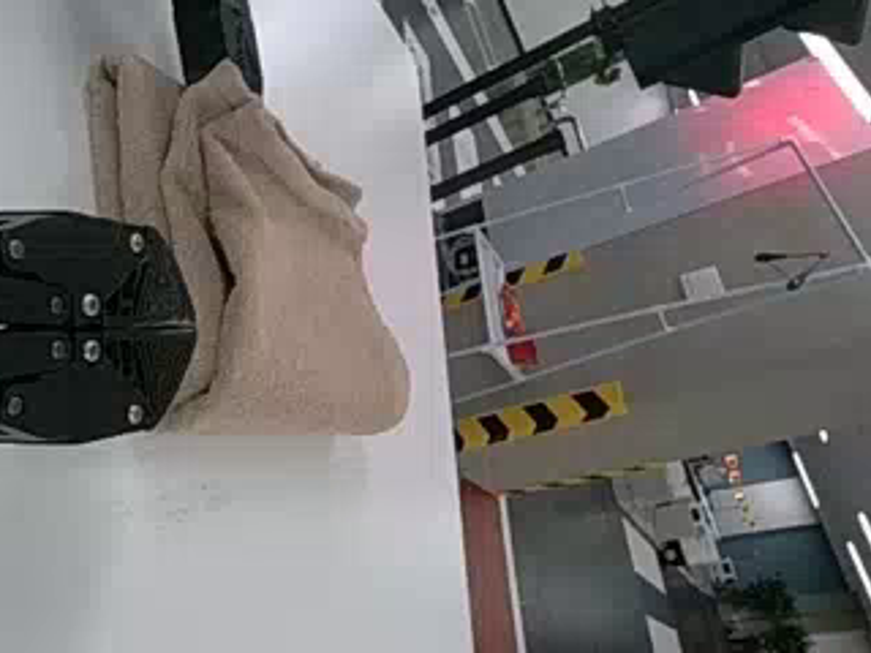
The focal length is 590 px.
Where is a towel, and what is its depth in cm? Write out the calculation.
Position in the image: (205, 172)
Opposite edges: (198, 85), (291, 432)
Span in pixels = √((291 - 198)² + (432 - 85)²) = 359 px
True span ≈ 17.5 cm
Distance from the camera = focal length × true span / span in pixels = 590 × 17.5 / 359 = 28.8 cm
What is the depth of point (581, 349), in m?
2.204
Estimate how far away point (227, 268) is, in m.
0.283
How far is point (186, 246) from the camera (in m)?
0.277
